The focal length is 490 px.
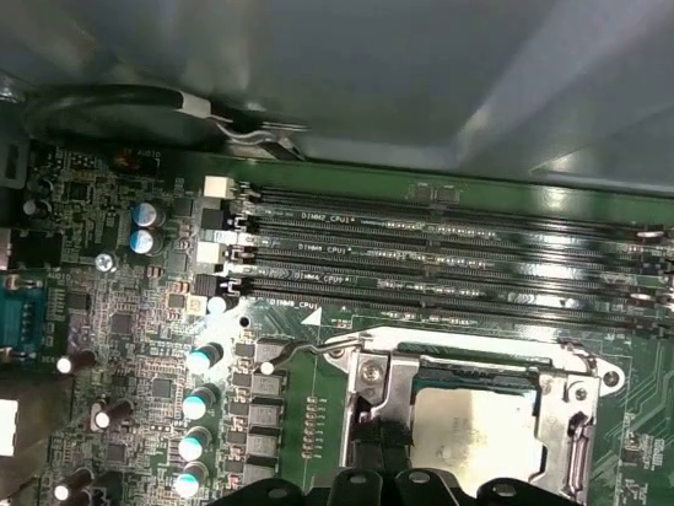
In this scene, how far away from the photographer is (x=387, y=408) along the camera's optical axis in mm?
162

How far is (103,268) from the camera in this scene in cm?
17.2

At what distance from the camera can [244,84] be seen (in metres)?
0.112

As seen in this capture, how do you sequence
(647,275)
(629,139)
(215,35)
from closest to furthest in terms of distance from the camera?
(215,35)
(629,139)
(647,275)

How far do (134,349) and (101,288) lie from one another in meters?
0.025

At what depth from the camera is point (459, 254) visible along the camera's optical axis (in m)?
0.166

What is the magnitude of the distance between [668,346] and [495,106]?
0.398ft

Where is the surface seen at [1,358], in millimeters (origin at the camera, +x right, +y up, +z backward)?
(-115, -36, -168)

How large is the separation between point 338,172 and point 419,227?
0.034 metres

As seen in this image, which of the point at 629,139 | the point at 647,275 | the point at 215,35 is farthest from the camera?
the point at 647,275

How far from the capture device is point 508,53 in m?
0.077

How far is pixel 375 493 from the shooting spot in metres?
0.104

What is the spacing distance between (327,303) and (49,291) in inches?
3.90

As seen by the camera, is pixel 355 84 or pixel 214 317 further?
pixel 214 317

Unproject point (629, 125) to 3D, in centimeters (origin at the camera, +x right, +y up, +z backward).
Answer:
(6.2, 2.7, -10.0)

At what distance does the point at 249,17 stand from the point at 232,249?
9.0cm

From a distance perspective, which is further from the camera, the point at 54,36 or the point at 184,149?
the point at 184,149

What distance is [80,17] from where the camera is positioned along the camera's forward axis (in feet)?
0.279

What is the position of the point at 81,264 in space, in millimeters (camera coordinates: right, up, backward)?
(-90, -4, -174)

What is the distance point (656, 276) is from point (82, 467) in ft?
0.683

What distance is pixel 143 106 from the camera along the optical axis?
0.120 metres

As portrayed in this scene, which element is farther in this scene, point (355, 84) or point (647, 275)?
point (647, 275)

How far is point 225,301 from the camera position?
0.540 ft
